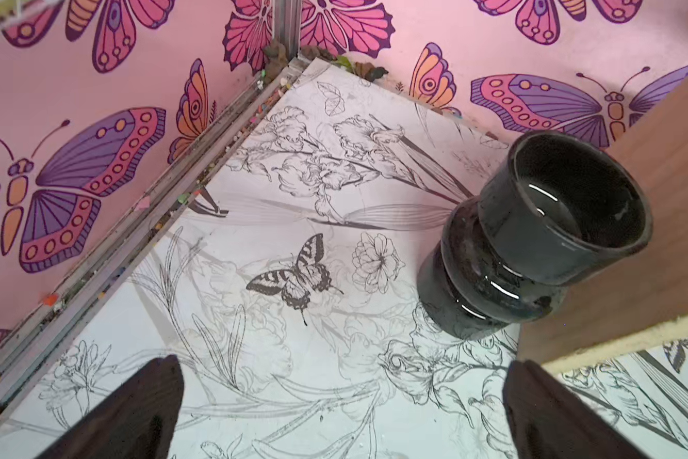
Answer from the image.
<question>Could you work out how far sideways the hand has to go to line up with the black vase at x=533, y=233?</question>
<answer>My estimate is 11.3 cm to the right.</answer>
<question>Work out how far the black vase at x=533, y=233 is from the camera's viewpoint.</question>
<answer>About 20.7 cm.</answer>
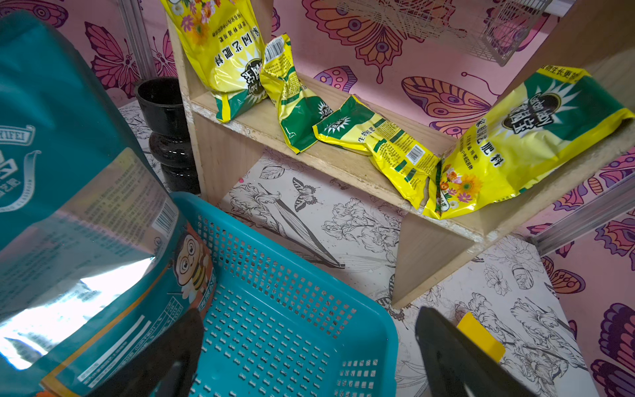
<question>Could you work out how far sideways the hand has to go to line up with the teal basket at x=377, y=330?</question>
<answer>My estimate is 7.9 cm to the right.</answer>
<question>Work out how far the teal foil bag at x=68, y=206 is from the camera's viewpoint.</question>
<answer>About 15.9 cm.</answer>
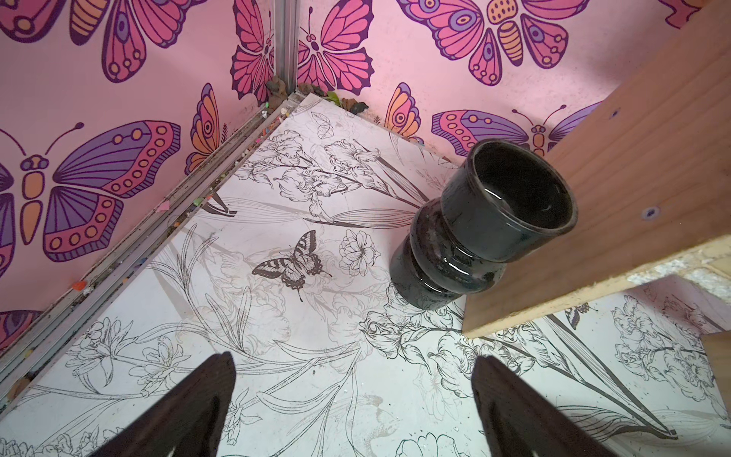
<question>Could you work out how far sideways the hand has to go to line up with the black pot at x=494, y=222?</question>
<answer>My estimate is 10.1 cm to the right.</answer>
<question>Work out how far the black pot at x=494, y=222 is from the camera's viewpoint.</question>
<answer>About 18.5 cm.</answer>
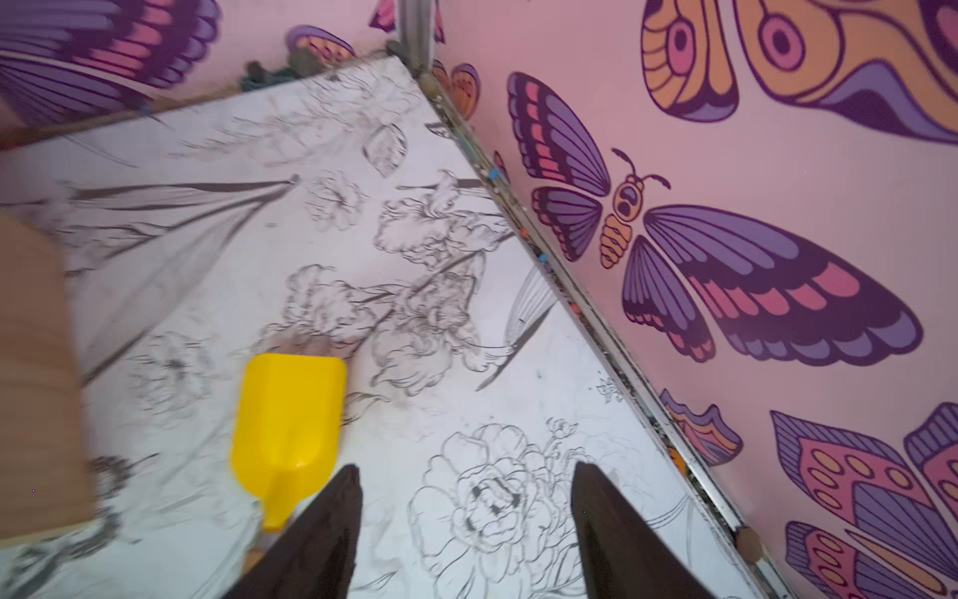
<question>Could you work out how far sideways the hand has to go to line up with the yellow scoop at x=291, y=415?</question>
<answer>My estimate is 12.6 cm to the left.</answer>
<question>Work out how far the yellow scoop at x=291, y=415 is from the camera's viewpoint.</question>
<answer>About 23.3 cm.</answer>
